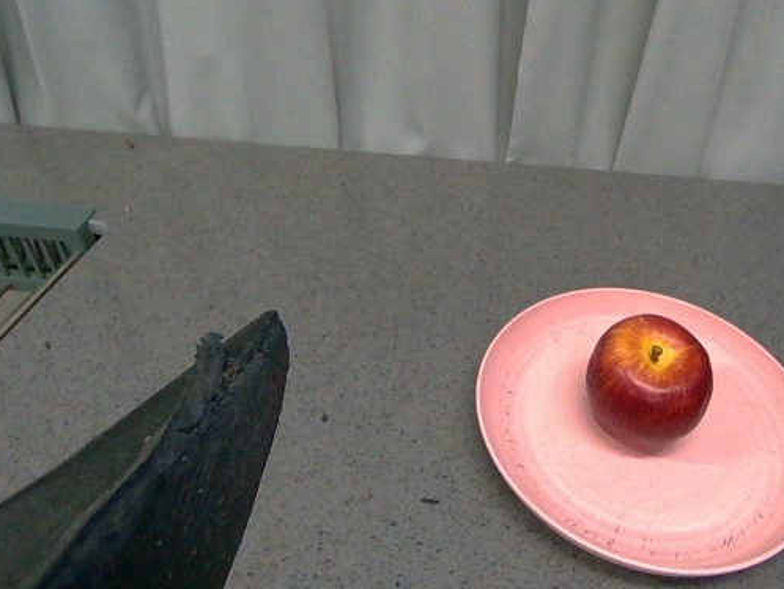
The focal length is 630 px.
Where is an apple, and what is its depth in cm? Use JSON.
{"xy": [649, 380], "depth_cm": 37.8}
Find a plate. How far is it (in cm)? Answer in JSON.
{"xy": [712, 506], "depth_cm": 38.1}
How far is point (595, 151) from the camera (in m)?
0.745
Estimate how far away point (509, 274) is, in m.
0.570
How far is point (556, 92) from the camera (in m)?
0.700
